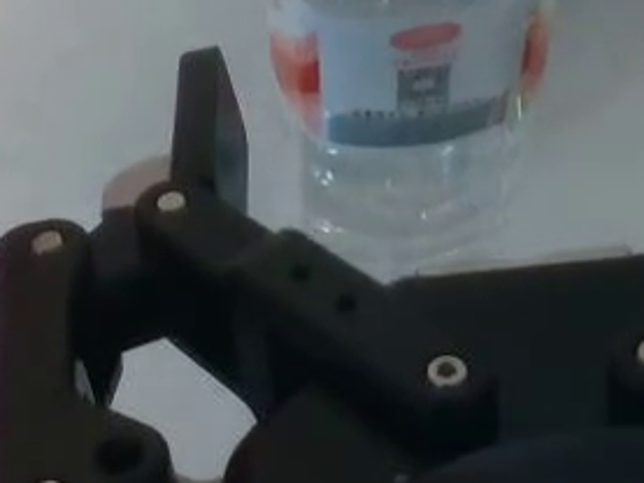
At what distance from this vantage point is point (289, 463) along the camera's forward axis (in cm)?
13.7

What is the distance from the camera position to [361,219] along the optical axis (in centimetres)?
34.1

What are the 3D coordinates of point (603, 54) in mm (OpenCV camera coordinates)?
(77, -51, 387)

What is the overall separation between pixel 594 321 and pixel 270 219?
12.55 inches

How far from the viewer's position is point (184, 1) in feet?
1.20

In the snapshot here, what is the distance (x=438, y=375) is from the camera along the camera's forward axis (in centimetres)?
13.7

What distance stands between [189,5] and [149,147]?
2.77 inches

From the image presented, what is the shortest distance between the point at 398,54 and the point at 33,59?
0.14m

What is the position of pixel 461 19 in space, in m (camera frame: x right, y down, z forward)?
(0.027, -0.043, 0.273)

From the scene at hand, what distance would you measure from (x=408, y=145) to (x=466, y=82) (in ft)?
0.08

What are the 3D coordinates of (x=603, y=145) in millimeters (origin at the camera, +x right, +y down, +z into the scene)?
(85, -29, 426)

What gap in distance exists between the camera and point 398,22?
27.1 cm

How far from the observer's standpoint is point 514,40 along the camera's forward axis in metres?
0.28

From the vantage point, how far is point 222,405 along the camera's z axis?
607mm

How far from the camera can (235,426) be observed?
2.060 feet

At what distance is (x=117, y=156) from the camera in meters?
0.43
